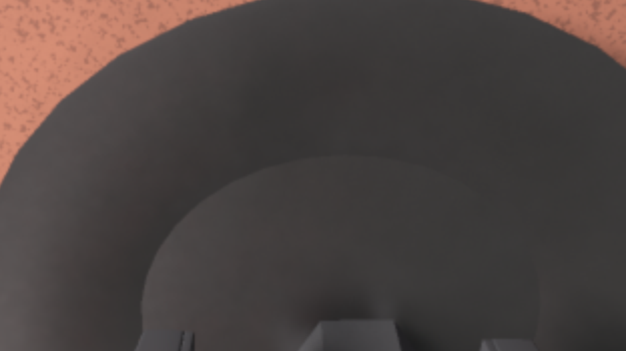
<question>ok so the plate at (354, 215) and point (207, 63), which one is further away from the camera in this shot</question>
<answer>The plate at (354, 215)</answer>
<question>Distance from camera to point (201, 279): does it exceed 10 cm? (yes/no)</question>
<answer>Yes</answer>
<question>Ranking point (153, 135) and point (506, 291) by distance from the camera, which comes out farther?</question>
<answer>Point (506, 291)</answer>
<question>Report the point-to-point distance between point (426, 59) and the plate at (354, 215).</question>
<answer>Approximately 5.0 cm</answer>
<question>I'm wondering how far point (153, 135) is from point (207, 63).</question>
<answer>Approximately 2.4 cm</answer>
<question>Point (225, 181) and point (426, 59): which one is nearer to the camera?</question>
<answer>Point (426, 59)</answer>
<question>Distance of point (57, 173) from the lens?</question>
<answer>Approximately 14.8 cm</answer>
